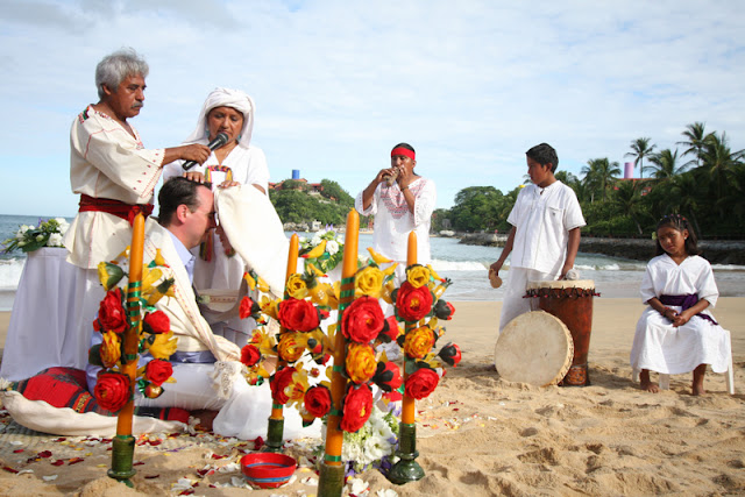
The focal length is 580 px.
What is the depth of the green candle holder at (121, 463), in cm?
234.8
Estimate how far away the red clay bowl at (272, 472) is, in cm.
257.6
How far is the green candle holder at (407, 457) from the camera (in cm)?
259.8
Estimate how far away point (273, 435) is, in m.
2.770
